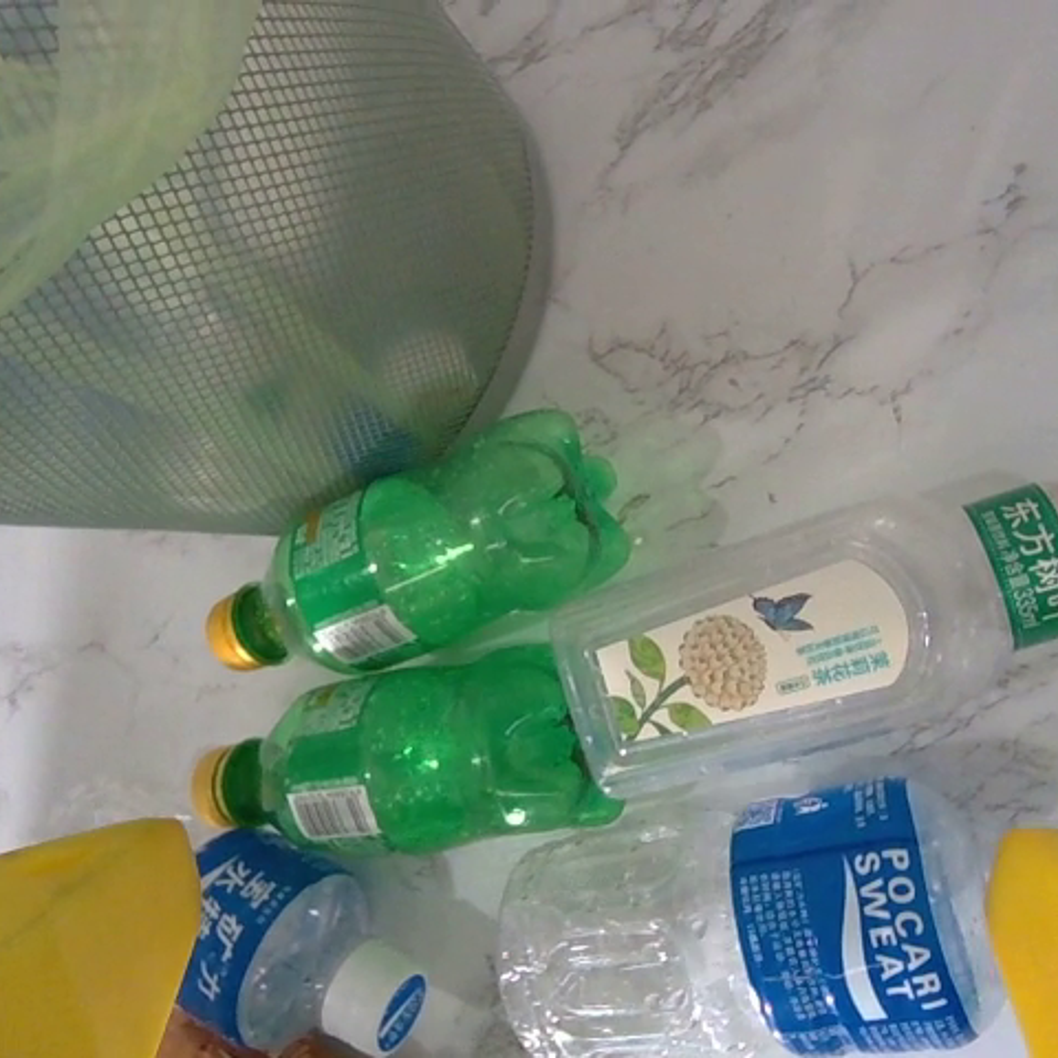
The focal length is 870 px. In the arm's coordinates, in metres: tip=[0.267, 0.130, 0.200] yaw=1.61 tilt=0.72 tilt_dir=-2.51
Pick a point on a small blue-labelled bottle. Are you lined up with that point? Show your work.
Small blue-labelled bottle: pixel (276, 948)
Spot straight below the gripper: (841, 753)
Error right in the picture ≈ -0.180 m
Error up in the picture ≈ -0.071 m
Picture right, in the arm's axes = (cos(yaw), sin(yaw)) = (cos(1.61), sin(1.61)) = (-0.039, 0.999)
Picture up, in the arm's axes = (-sin(yaw), cos(yaw)) = (-0.999, -0.039)
Move = error right · picture right + error up · picture up = -0.180 · (-0.039, 0.999) + (-0.071) · (-0.999, -0.039) = (0.078, -0.177) m
Target = tip + move = (0.267, 0.130) + (0.078, -0.177) = (0.345, -0.047) m
Distance to move = √(0.078² + (-0.177)²) = 0.193 m
Lined up (within 0.02 m)? 0.193 ≥ 0.02, so no
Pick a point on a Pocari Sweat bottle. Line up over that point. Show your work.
Pocari Sweat bottle: pixel (765, 944)
Spot straight below the gripper: (841, 753)
Error right in the picture ≈ -0.016 m
Error up in the picture ≈ -0.043 m
Picture right, in the arm's axes = (cos(yaw), sin(yaw)) = (cos(1.61), sin(1.61)) = (-0.039, 0.999)
Picture up, in the arm's axes = (-sin(yaw), cos(yaw)) = (-0.999, -0.039)
Move = error right · picture right + error up · picture up = -0.016 · (-0.039, 0.999) + (-0.043) · (-0.999, -0.039) = (0.044, -0.014) m
Target = tip + move = (0.267, 0.130) + (0.044, -0.014) = (0.311, 0.116) m
Distance to move = √(0.044² + (-0.014)²) = 0.046 m
Lined up before moving (within 0.02 m)? 0.046 ≥ 0.02, so no
